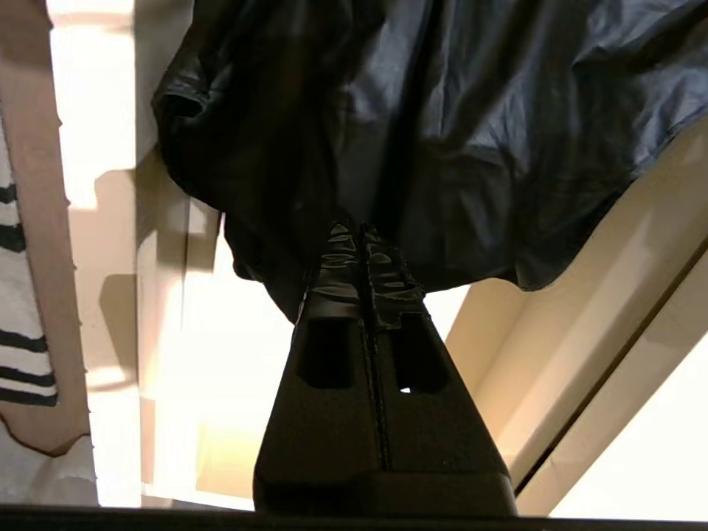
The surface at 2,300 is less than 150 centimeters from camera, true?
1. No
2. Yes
2.
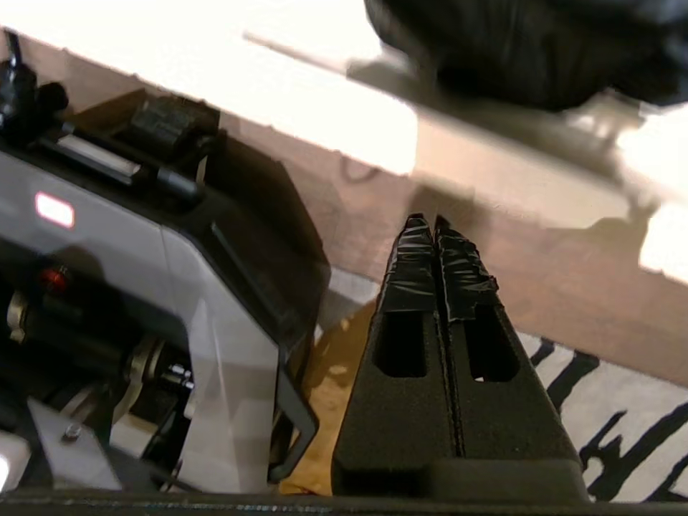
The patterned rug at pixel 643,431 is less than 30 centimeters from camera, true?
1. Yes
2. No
2.
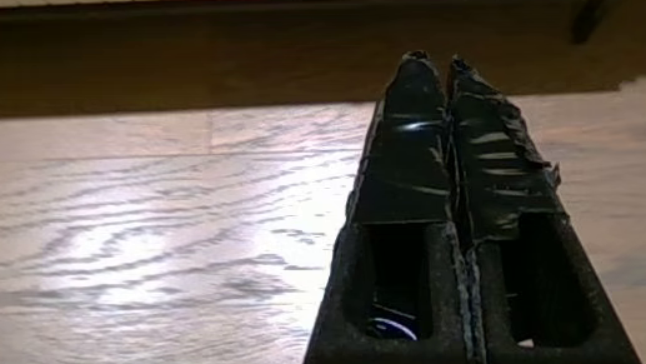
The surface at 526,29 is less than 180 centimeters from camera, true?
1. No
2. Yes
2.
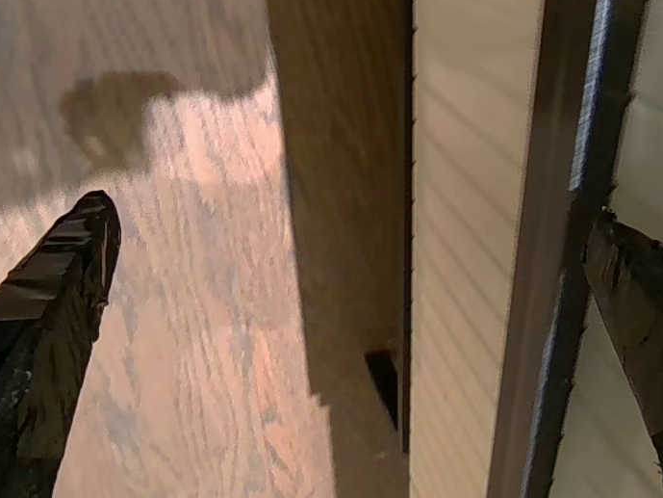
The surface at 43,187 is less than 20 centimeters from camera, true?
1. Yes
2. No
2.
